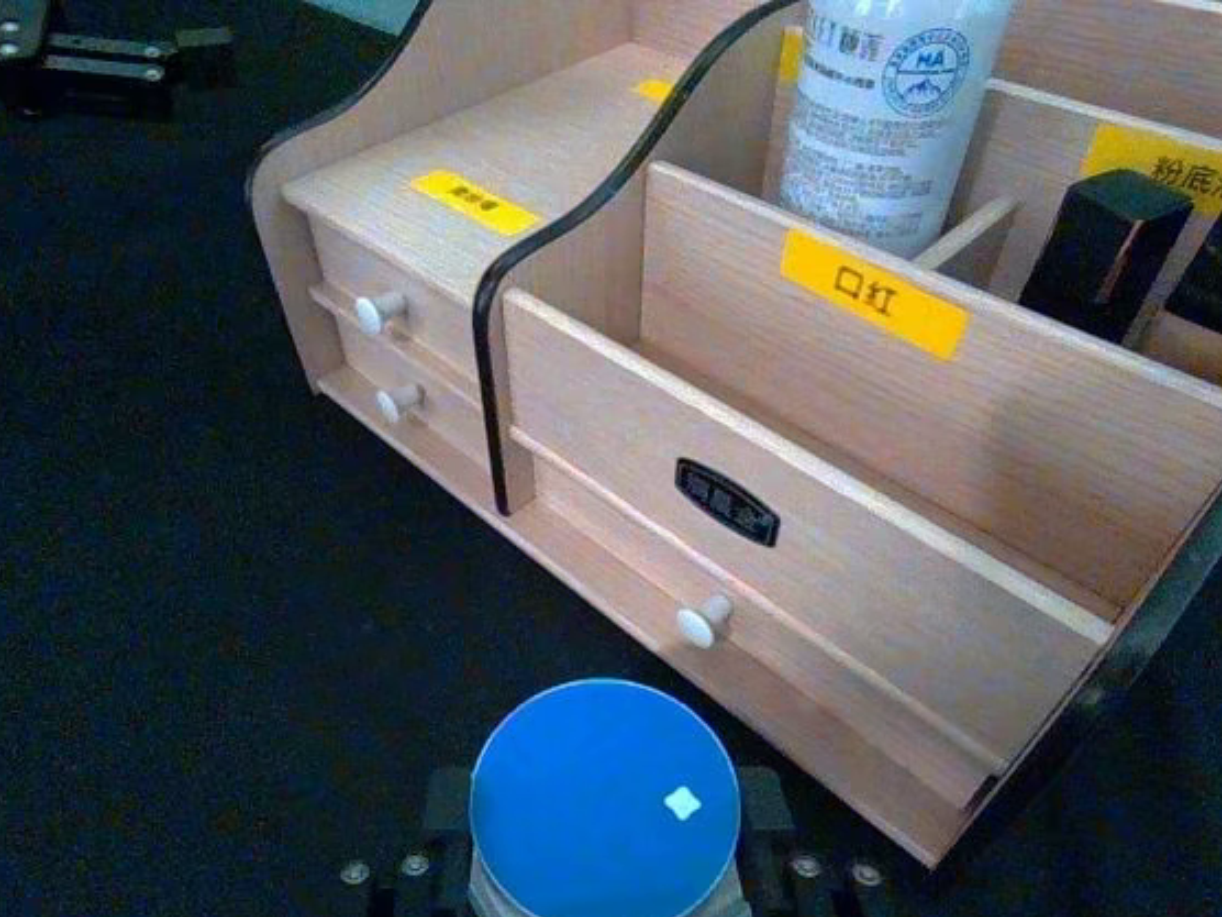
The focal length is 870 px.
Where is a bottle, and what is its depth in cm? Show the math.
Pixel: (893, 75)
Edge pixels: (796, 107), (972, 130)
Span in pixels = sqrt((972 - 796)^2 + (130 - 107)^2) = 177 px
True span ≈ 4.2 cm
Distance from the camera = focal length * true span / span in pixels = 870 * 4.2 / 177 = 20.6 cm
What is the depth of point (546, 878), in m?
0.149
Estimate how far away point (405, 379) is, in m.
0.305
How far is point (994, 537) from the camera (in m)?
0.223
